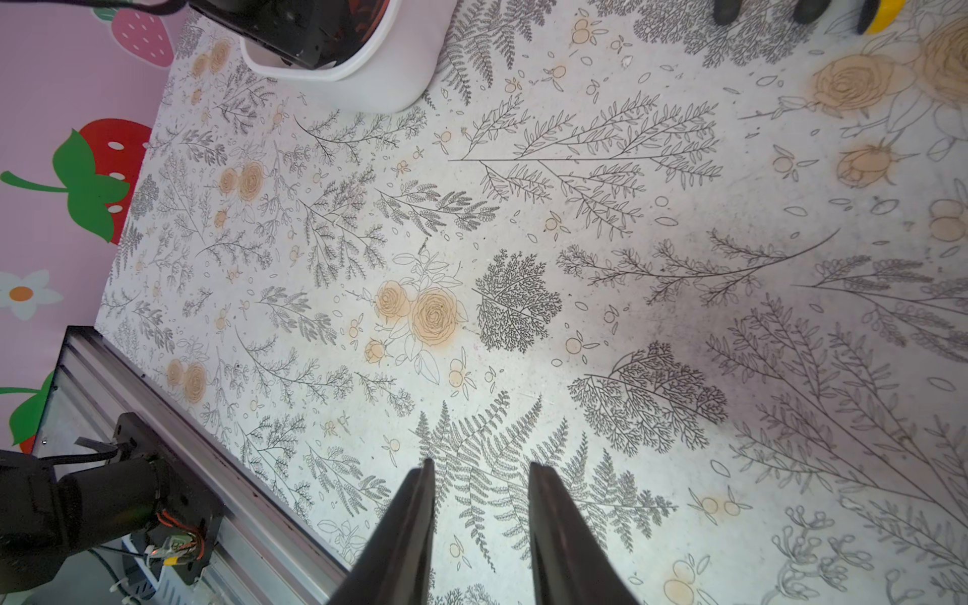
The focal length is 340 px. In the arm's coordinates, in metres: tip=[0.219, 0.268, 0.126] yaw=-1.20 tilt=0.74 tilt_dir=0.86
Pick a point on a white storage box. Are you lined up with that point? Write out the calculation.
White storage box: pixel (384, 76)
Spot straight below the gripper: (556, 423)
Offset right in the image ≈ -0.101 m
Offset up in the image ≈ 0.212 m
Image right, in the arm's axes = (cos(yaw), sin(yaw)) = (cos(-1.20), sin(-1.20)) = (0.362, -0.932)
Image up, in the arm's axes = (-sin(yaw), cos(yaw)) = (0.932, 0.362)
Move = offset right × image right + offset up × image up = -0.101 × (0.362, -0.932) + 0.212 × (0.932, 0.362) = (0.161, 0.171) m
New position = tip + move = (0.219, 0.268) + (0.161, 0.171) = (0.380, 0.439) m
Distance to move = √(0.161² + 0.171²) = 0.235 m
Lined up (within 0.02 m)? 0.235 ≥ 0.02, so no
